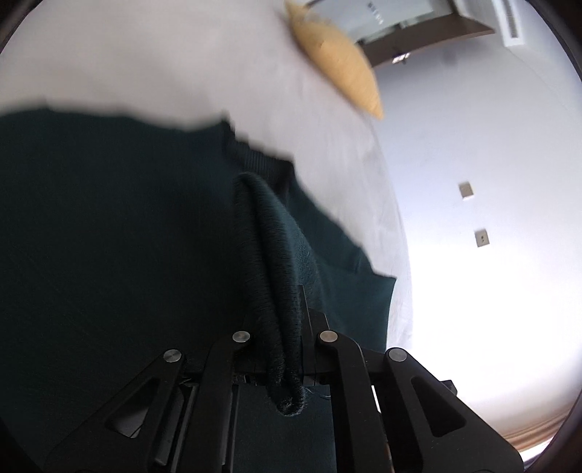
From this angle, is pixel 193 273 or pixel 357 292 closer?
pixel 193 273

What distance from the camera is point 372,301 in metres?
0.326

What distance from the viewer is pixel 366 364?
0.218 feet

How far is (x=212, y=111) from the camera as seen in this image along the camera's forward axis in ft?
0.642

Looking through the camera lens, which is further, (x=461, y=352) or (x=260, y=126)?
(x=461, y=352)

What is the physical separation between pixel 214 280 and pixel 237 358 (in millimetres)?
91

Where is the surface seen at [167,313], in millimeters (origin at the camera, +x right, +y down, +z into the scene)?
(-74, 49, 122)

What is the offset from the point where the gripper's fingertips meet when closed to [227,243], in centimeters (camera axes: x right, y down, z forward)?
(-4.5, -2.9, 4.2)

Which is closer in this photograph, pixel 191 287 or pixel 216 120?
pixel 191 287

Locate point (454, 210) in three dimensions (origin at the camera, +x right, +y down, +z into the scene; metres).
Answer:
(1.182, -0.170, 1.249)

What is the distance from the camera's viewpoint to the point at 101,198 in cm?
10.2

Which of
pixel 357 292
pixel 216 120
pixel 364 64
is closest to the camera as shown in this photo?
pixel 216 120

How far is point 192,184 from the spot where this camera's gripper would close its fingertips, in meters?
0.106

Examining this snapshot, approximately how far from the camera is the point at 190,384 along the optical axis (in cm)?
6.2

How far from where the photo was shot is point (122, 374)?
0.282ft

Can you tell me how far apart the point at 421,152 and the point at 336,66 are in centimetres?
138.0

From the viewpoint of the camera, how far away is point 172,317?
0.408 ft

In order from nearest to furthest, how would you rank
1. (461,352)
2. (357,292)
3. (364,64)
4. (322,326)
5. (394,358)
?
(394,358), (322,326), (357,292), (364,64), (461,352)

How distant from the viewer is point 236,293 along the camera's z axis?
16.8cm

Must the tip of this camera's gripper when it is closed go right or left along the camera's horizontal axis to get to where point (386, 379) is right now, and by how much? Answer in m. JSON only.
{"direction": "right", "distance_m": 0.034}

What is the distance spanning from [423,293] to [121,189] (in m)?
1.667

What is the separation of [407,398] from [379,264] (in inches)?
16.79

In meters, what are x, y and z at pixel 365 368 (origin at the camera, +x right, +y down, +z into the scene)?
(0.026, 0.043, 0.061)

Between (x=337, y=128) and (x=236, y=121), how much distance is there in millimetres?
326

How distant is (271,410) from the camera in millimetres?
158

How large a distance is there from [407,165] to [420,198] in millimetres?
281

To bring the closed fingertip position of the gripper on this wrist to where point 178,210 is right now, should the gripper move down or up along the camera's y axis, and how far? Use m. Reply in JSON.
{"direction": "up", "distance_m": 0.052}
